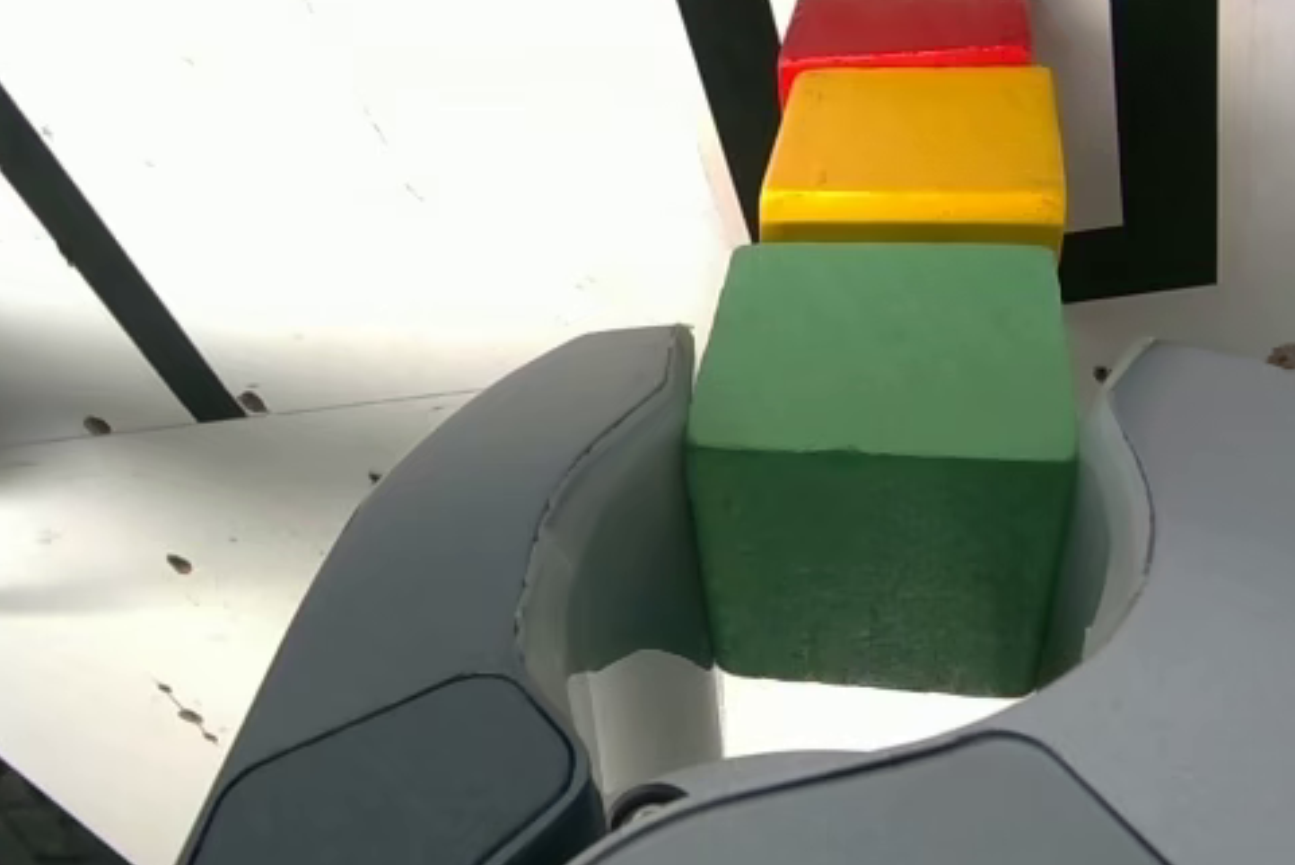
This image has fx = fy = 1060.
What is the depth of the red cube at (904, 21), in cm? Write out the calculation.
Actual span ~ 4.1 cm
Edge pixels: (785, 41), (1027, 1)
Span in the image = sqrt((1027 - 785)**2 + (41 - 1)**2) = 245 px
Depth = focal length * actual span / span in the image = 1060 * 4.1 / 245 = 17.7 cm
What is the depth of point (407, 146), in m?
0.243
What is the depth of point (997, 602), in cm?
10.7
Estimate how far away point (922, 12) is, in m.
0.178
